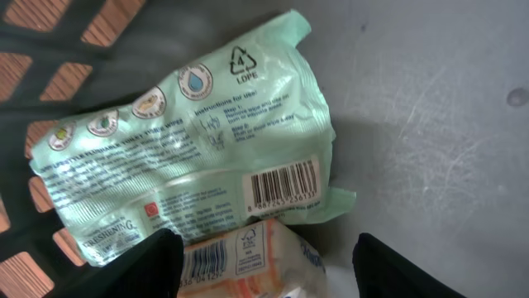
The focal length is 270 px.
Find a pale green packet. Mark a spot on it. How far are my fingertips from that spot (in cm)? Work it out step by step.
Where the fingertips would meet: at (263, 245), depth ≈ 9.5 cm
Pale green packet: at (195, 160), depth ≈ 10.2 cm
Forward = object depth − fingertip depth = 10.2 − 9.5 = 0.7 cm
Right of the fingertips ≈ -2.6 cm
Down from the fingertips ≈ -3.0 cm
Total distance = √(forward² + right² + down²) = √(0.7² + (-2.6)² + (-3.0)²) = 4.0 cm
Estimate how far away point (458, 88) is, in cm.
9.9
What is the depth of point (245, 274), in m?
0.082
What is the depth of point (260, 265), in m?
0.084
